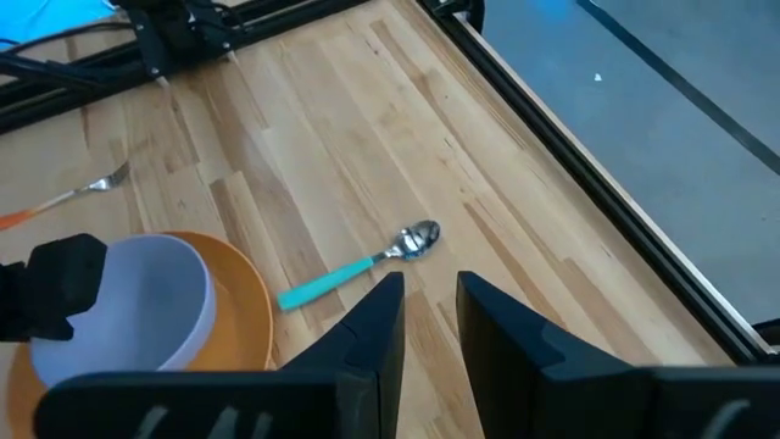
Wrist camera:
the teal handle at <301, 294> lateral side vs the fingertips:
left
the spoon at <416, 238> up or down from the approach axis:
down
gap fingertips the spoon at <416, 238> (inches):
13.8
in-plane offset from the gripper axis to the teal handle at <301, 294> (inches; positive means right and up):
(-4.5, -6.6)
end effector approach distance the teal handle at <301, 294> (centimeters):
27.5
